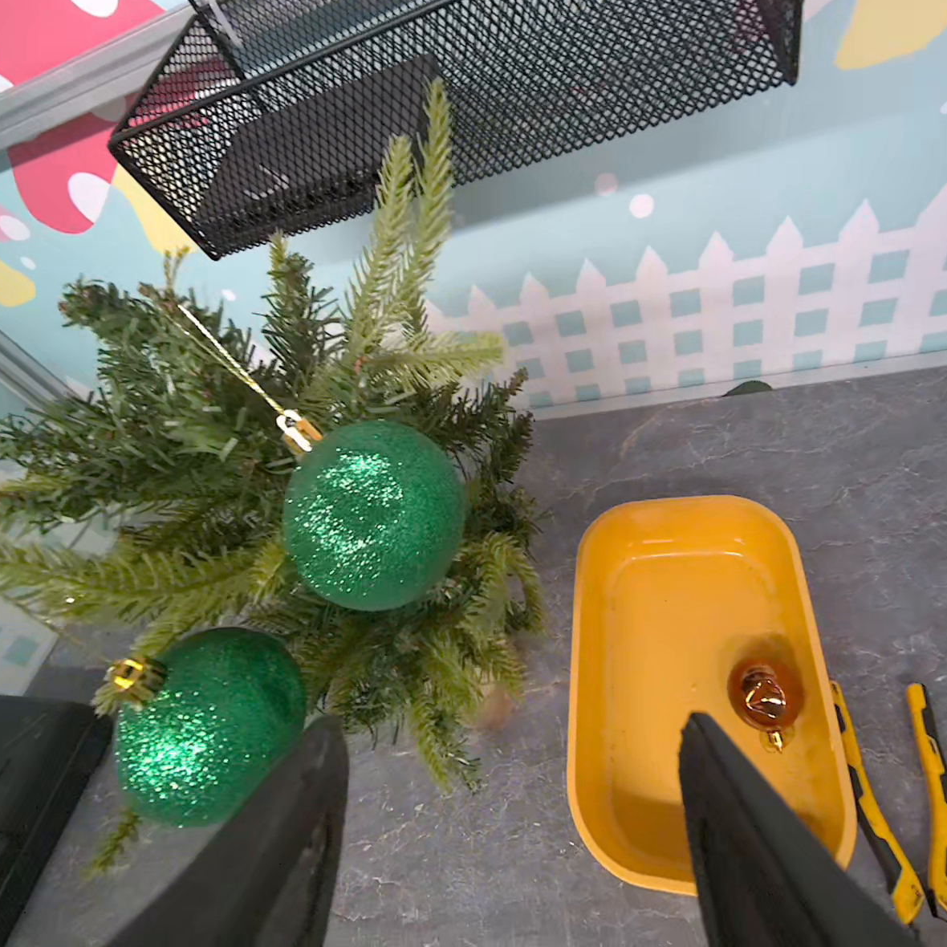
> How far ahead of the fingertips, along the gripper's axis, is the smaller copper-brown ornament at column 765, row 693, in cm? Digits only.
19.8
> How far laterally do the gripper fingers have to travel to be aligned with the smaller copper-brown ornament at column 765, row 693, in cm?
16.2 to the right
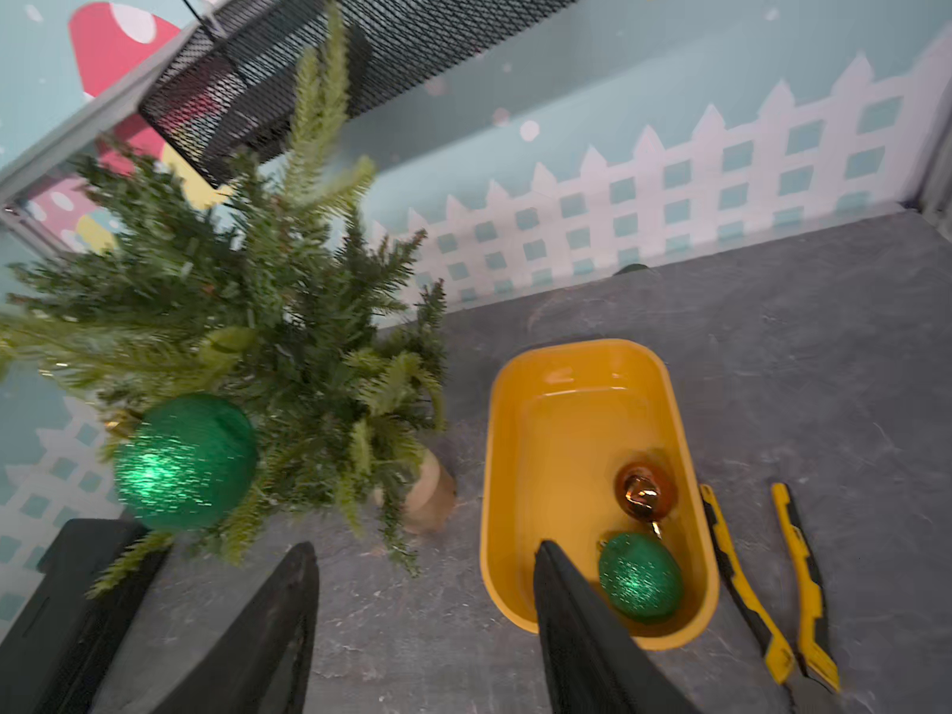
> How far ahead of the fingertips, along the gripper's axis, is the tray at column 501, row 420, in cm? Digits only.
28.3
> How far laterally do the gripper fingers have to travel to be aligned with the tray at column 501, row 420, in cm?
6.9 to the right
